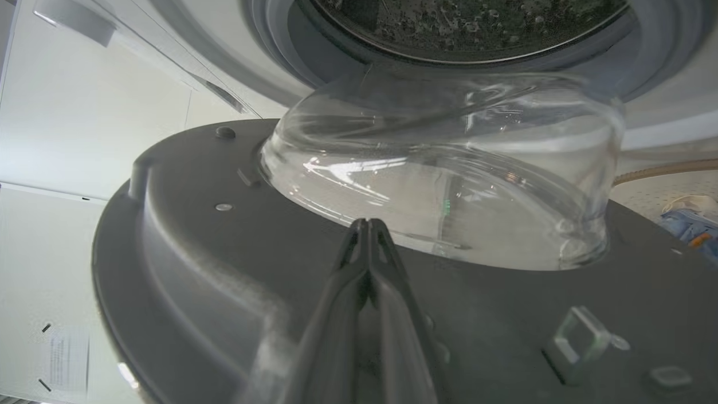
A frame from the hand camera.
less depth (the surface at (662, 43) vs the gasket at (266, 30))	The surface at (662, 43).
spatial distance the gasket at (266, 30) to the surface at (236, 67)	10.5 cm.
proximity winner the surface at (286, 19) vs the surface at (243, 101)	The surface at (286, 19).
